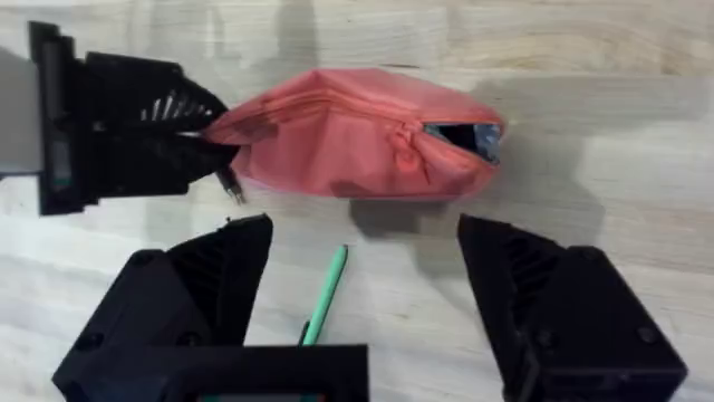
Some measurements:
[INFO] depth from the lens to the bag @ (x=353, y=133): 279 millimetres
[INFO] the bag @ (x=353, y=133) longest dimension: 203 millimetres
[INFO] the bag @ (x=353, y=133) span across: 91 millimetres
